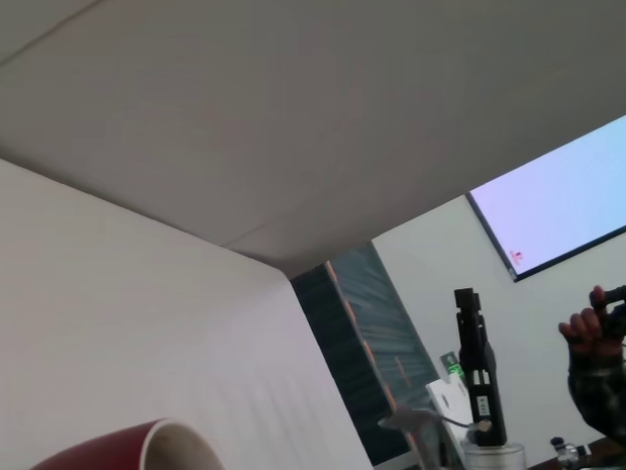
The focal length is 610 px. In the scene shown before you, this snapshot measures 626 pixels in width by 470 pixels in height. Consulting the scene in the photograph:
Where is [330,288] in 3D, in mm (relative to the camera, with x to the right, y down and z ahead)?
(118, 359, 4106)

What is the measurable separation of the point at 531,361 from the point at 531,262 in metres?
0.814

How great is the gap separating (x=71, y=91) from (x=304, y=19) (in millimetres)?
163

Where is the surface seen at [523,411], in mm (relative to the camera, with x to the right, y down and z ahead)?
(1706, 1435, 5047)

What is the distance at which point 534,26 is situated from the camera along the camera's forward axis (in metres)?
0.561

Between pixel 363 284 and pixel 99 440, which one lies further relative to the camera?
pixel 363 284

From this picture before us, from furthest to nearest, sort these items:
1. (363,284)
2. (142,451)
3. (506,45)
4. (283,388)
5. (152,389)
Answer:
(363,284), (283,388), (506,45), (152,389), (142,451)

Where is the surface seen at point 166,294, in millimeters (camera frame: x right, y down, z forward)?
(-132, 54, 554)

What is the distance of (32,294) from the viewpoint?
15.28 inches

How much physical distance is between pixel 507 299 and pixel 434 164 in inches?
188.63

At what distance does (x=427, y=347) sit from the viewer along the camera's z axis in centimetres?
549.7

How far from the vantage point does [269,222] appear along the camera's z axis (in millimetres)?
751

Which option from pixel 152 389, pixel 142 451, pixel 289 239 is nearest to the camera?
pixel 142 451

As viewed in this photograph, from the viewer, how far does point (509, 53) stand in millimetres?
588

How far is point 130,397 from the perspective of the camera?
429 millimetres

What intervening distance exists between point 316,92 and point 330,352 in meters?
3.604

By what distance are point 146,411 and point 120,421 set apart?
0.034 metres

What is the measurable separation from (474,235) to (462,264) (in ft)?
0.919

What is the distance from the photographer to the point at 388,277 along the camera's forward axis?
226.83 inches

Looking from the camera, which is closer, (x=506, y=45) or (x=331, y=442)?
(x=506, y=45)

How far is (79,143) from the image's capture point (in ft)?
1.499

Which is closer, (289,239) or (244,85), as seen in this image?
(244,85)

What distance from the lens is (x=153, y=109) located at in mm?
455
